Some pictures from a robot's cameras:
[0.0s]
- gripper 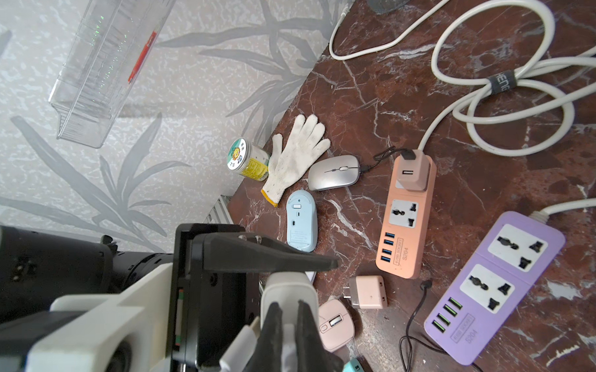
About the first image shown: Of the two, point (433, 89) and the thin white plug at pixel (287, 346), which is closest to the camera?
thin white plug at pixel (287, 346)
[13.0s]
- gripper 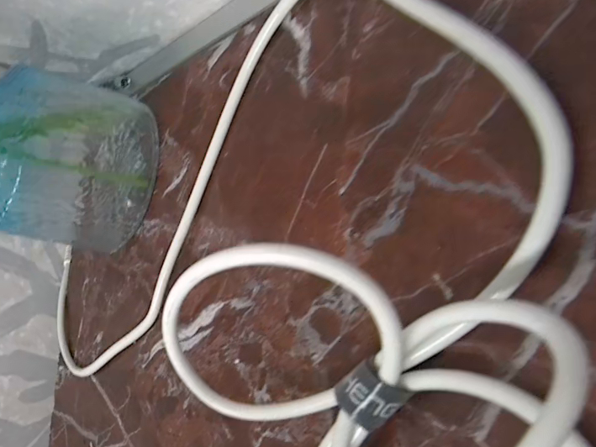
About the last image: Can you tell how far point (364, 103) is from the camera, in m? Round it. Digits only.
0.32
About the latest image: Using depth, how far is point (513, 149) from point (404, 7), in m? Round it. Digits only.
0.08
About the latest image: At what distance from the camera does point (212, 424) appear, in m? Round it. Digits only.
0.35
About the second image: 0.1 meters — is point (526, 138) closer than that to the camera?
No.
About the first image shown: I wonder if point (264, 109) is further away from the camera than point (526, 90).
Yes.
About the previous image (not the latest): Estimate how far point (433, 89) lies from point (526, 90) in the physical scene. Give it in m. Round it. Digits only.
0.11
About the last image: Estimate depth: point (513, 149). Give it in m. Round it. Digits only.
0.26
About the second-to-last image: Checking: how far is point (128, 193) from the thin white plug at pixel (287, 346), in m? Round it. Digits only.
0.63
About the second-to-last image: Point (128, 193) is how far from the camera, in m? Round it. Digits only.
0.54
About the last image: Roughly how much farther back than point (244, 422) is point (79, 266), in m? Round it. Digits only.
0.20
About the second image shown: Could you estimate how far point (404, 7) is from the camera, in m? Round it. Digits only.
0.30
